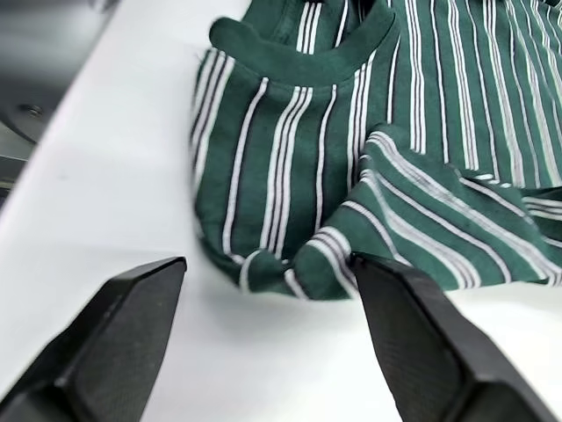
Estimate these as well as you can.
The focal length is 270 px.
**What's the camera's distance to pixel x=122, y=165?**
approximately 11.8 cm

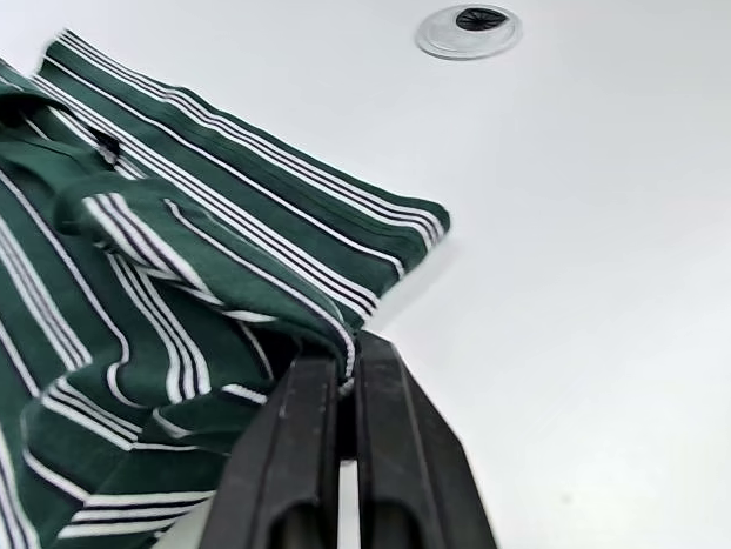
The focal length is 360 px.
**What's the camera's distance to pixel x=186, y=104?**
approximately 23.3 cm

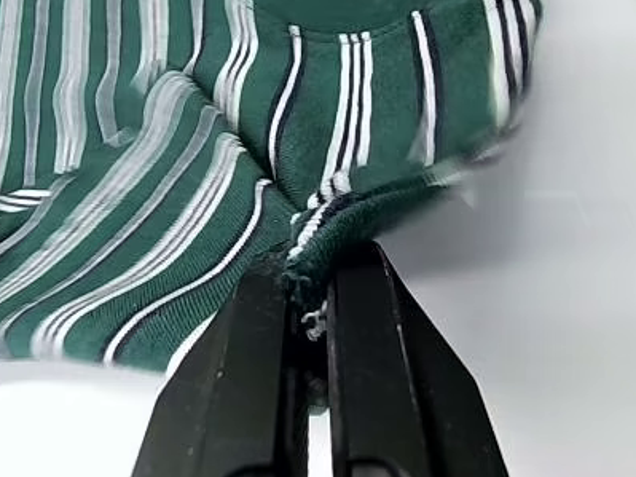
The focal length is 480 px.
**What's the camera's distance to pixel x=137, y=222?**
approximately 15.8 cm

